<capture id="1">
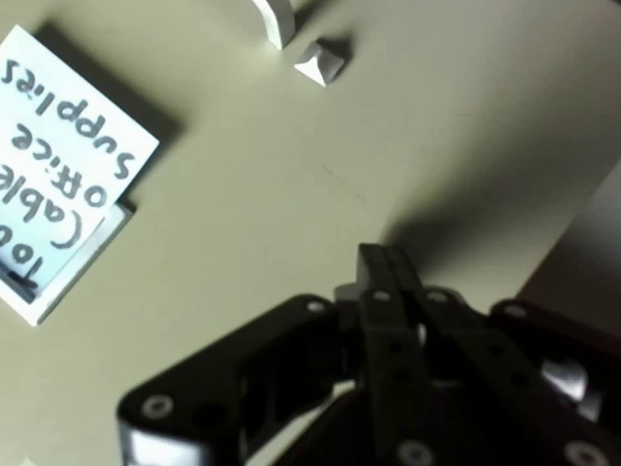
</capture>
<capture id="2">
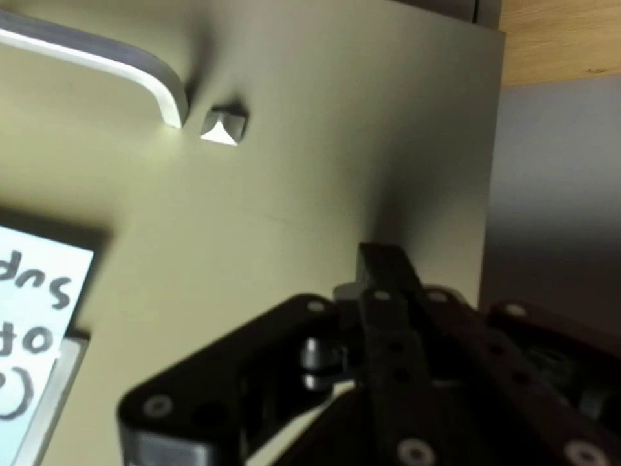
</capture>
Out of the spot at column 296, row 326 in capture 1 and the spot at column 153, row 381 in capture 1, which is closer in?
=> the spot at column 153, row 381 in capture 1
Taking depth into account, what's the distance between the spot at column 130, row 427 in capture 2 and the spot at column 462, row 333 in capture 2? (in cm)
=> 6.9 cm
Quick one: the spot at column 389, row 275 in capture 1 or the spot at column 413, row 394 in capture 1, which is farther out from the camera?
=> the spot at column 389, row 275 in capture 1
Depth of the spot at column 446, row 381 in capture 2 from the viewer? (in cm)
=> 10.3 cm
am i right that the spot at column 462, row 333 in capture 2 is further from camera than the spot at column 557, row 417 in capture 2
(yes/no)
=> yes
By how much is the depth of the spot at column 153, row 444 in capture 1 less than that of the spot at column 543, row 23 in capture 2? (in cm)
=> 60.5 cm
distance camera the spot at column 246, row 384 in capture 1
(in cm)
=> 9.6 cm
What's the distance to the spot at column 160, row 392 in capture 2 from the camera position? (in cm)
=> 8.8 cm
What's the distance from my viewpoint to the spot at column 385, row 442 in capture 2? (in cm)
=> 7.0 cm
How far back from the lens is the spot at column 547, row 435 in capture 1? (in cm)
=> 7.4 cm
